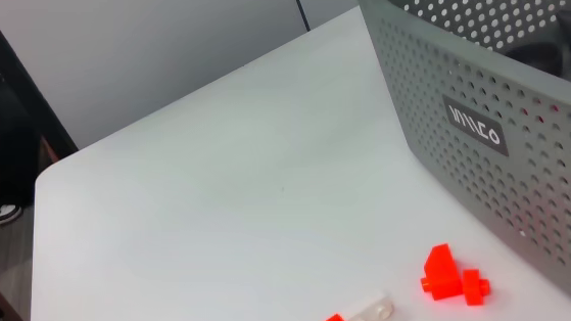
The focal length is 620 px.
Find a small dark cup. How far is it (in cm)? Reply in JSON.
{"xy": [542, 56], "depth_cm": 51.7}
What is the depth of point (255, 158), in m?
0.61
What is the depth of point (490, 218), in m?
0.39
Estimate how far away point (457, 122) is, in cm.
36.4
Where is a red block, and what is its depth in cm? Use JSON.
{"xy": [442, 281], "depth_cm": 38.3}
